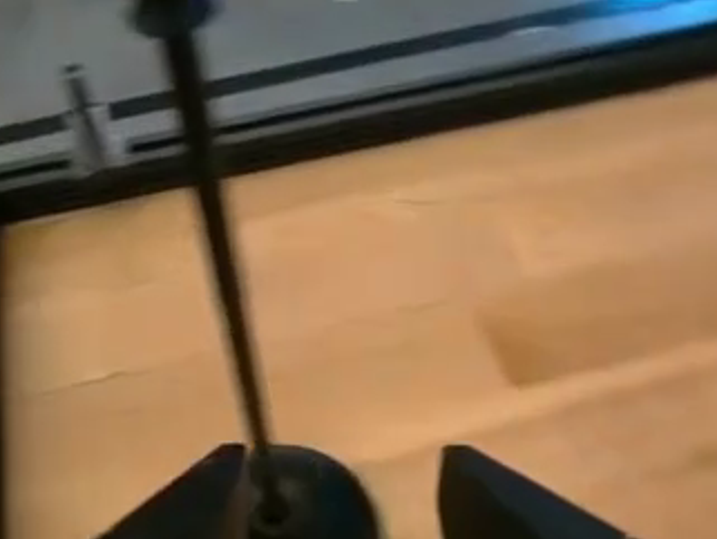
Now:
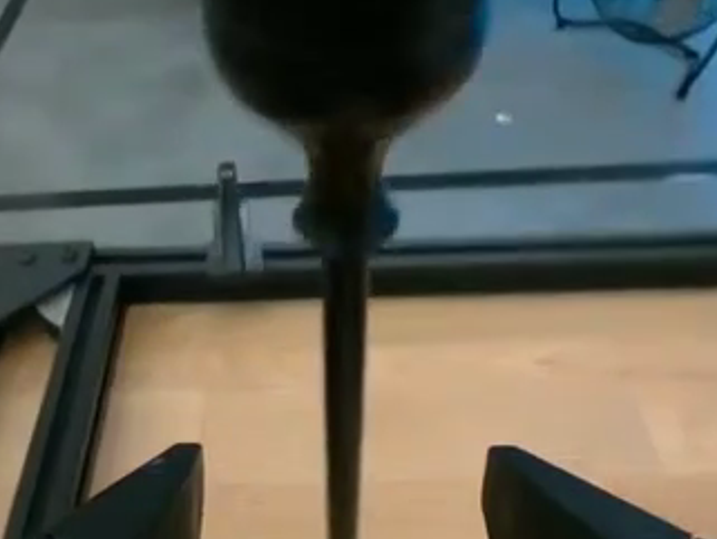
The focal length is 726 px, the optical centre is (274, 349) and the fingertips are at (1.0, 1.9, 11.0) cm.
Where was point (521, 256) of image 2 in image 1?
[377, 109]
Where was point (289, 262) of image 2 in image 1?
[156, 152]
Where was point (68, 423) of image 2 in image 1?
out of view
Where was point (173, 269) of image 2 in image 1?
[39, 179]
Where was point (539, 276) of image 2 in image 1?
[396, 125]
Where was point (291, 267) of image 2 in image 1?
[158, 155]
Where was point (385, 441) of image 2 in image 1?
[275, 299]
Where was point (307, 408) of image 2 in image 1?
[196, 287]
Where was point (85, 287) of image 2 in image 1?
out of view
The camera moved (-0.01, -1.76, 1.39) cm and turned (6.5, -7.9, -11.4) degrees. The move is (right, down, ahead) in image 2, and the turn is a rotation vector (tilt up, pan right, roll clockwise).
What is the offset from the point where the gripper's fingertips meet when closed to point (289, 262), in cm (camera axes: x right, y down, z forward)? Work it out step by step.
In image 1: (156, 152)
Lens distortion: small
Corrected for the turn = (156, 152) rotated by (-6.5, 7.9, 11.4) degrees = (290, 230)
Shift in y = 230 - 262 = -32 px
Pixels from centre = 230 - 349 = -119 px
Depth = (focal length · move down - pixels from centre · move ahead) / shift = (726 · (-1.76) - (-119) · 1.39) / (-32) = (-1277.76 - (-165.41)) / (-32) = -1112.35 / (-32) = 34.8 cm
Right of the camera = (x - centre x) · depth / focal length = (289 - 274) · 34.8 / 726 = 0.7 cm
Down from the camera = (y - centre y) · depth / focal length = (262 - 349) · 34.8 / 726 = -4.2 cm
Offset = (right, down, depth) - fingertips = (0.7, -4.2, 34.8) - (1.0, 1.9, 11.0) = (-0.3, -6.1, 23.8) cm
Is that point where the fingertips would close? no
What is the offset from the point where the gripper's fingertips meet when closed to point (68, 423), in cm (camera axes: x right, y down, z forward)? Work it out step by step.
In image 1: out of view, so can't triangulate
Depth ≈ 29.0 cm
Right of the camera = (x - centre x) · depth / focal length = (68 - 274) · 29.0 / 726 = -8.2 cm
Down from the camera = (y - centre y) · depth / focal length = (423 - 349) · 29.0 / 726 = 3.0 cm
Offset = (right, down, depth) - fingertips = (-8.2, 3.0, 29.0) - (1.0, 1.9, 11.0) = (-9.2, 1.1, 18.0) cm
Is that point where the fingertips would close? no
